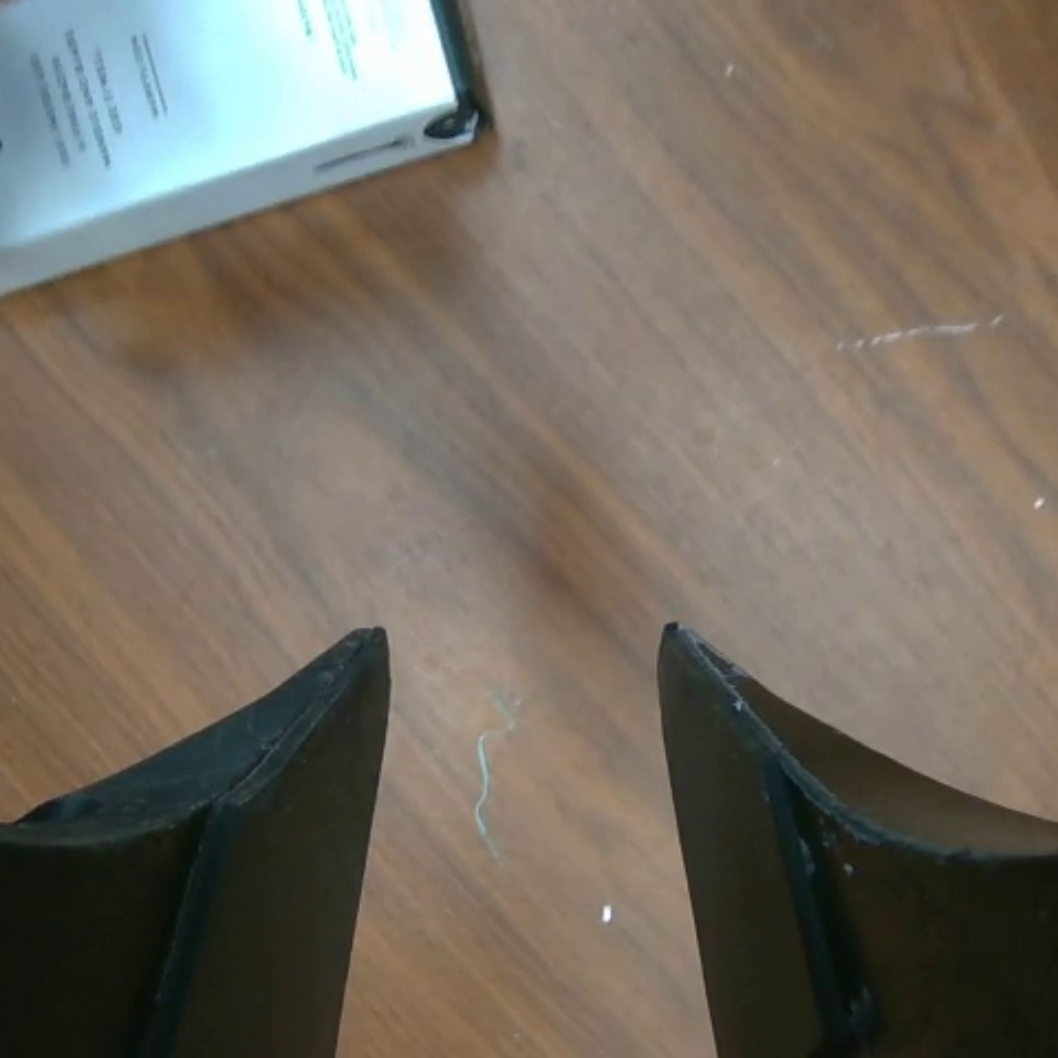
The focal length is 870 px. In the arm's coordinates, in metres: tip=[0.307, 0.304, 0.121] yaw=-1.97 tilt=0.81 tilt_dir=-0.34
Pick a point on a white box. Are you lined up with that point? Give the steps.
White box: at (58, 133)
Spot straight below the gripper: (548, 577)
Error right in the picture ≈ -0.122 m
Error up in the picture ≈ 0.117 m
Picture right, in the arm's axes = (cos(yaw), sin(yaw)) = (cos(-1.97), sin(-1.97)) = (-0.389, -0.921)
Picture up, in the arm's axes = (-sin(yaw), cos(yaw)) = (0.921, -0.389)
Move = error right · picture right + error up · picture up = -0.122 · (-0.389, -0.921) + 0.117 · (0.921, -0.389) = (0.155, 0.067) m
Goal = tip + move = (0.307, 0.304) + (0.155, 0.067) = (0.462, 0.371) m
Distance to move = √(0.155² + 0.067²) = 0.169 m
Lined up (within 0.02 m)? 0.169 ≥ 0.02, so no
